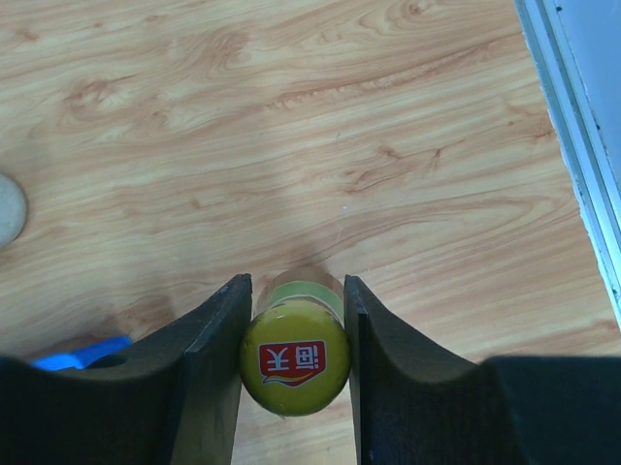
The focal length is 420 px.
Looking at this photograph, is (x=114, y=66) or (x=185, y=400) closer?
(x=185, y=400)

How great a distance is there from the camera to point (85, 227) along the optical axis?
33.1cm

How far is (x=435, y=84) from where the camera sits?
34.3 cm

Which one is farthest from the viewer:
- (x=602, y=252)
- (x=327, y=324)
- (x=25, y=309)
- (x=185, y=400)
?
(x=602, y=252)

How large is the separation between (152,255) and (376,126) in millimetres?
208

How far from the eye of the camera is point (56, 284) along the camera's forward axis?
1.076 ft

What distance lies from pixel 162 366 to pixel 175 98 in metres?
0.311

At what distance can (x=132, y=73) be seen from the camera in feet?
1.110

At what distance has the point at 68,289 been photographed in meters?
0.328

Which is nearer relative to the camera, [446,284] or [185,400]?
[185,400]

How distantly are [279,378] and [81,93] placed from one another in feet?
1.063

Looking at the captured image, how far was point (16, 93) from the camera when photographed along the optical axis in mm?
336

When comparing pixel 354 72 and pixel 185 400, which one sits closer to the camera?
pixel 185 400

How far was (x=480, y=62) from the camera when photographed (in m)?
0.345

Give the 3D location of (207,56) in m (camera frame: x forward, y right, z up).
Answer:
(0.340, -0.084, 0.144)

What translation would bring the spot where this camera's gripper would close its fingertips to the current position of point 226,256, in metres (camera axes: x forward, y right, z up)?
(0.183, -0.062, 0.000)

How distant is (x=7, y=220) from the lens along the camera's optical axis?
1.017ft

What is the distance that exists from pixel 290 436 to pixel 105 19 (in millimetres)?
368

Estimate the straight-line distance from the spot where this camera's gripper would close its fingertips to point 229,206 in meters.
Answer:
0.198

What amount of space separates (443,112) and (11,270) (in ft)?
1.212

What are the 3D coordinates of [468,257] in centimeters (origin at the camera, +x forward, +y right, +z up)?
(33.5, 12.7, -2.0)

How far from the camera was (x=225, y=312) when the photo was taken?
106 mm

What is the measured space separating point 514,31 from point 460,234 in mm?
180

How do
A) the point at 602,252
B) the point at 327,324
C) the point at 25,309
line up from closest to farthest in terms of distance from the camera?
the point at 327,324 → the point at 25,309 → the point at 602,252

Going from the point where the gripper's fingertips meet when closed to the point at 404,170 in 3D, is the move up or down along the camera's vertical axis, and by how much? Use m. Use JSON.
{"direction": "up", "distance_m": 0.070}

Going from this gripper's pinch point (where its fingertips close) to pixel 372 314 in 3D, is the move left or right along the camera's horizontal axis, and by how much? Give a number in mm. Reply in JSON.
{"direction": "right", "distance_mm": 20}

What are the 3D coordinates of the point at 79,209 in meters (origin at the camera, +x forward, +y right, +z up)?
(0.332, -0.184, 0.018)
